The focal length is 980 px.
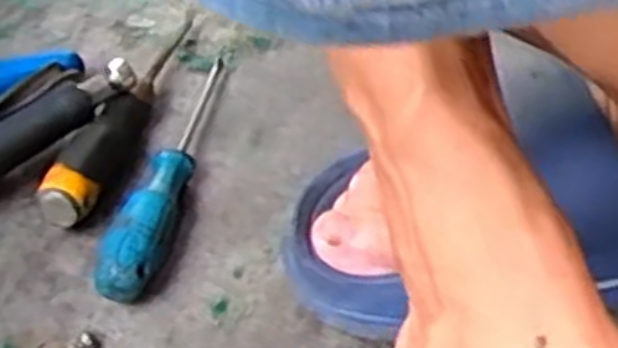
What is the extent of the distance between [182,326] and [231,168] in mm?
116

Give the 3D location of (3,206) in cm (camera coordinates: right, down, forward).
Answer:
(-16.0, 1.7, 51.4)

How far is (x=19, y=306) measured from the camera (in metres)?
0.460

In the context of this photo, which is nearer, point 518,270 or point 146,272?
point 518,270

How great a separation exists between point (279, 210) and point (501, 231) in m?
0.249

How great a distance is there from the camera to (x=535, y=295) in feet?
0.876

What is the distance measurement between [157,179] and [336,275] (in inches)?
4.50

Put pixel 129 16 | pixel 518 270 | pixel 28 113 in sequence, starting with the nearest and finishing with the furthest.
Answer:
pixel 518 270, pixel 28 113, pixel 129 16

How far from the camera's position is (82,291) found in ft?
1.535

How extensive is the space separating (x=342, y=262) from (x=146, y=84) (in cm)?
19.0

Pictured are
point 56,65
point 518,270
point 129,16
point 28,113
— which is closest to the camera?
point 518,270

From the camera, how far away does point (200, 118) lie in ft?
1.832

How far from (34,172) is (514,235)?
0.326m

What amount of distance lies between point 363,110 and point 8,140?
0.910ft

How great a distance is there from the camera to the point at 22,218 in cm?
50.7

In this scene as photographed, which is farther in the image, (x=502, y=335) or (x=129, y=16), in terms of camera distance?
(x=129, y=16)

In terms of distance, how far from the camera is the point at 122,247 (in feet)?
1.478

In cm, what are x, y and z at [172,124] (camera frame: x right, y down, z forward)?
(-7.8, -2.8, 55.7)

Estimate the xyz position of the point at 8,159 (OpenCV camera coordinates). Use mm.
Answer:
(-157, -8, 509)

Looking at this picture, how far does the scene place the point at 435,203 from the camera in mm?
274

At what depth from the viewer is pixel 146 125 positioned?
55.2cm

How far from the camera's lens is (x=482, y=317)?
271 mm
